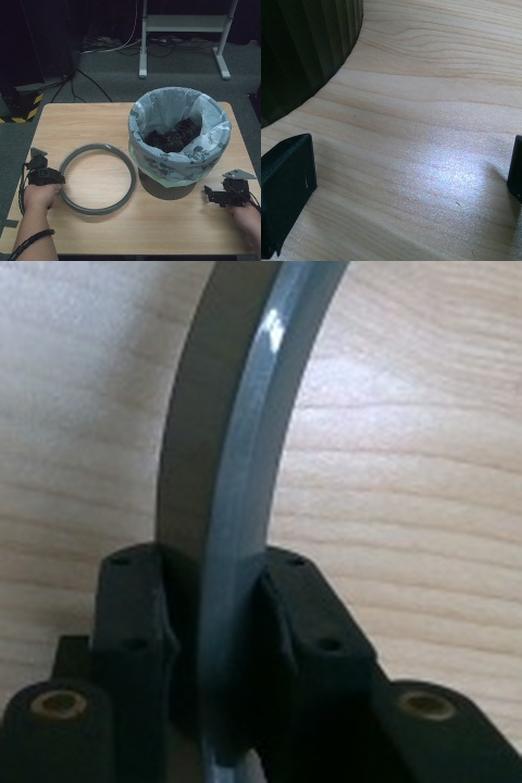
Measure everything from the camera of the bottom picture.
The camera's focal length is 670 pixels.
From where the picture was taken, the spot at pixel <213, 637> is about 8.9 cm away.
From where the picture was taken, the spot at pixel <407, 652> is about 15.8 cm away.
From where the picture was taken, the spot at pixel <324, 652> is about 7.8 cm away.
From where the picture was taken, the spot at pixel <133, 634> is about 7.8 cm away.
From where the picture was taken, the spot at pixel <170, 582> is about 9.5 cm away.
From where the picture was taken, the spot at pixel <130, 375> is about 12.6 cm away.
